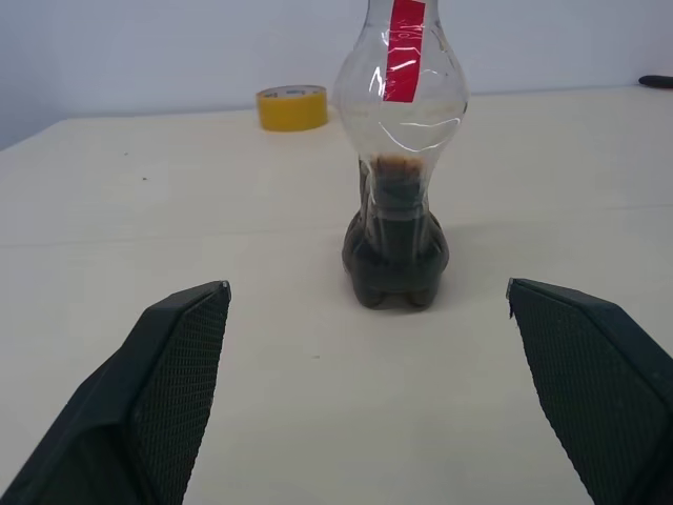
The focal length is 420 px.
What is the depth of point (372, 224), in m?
0.193
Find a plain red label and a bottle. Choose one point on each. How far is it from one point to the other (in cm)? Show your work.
Plain red label: pixel (404, 51), depth ≈ 15.2 cm
Bottle: pixel (401, 158), depth ≈ 17.0 cm
Offset across the image ≈ 3.6 cm
Depth offset = 17.0 − 15.2 = 1.8 cm
Straight-line distance = √(offset across the image² + depth offset²) = √(3.6² + 1.8²) = 4.0 cm
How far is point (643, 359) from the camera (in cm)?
6.3
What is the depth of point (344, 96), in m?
0.168
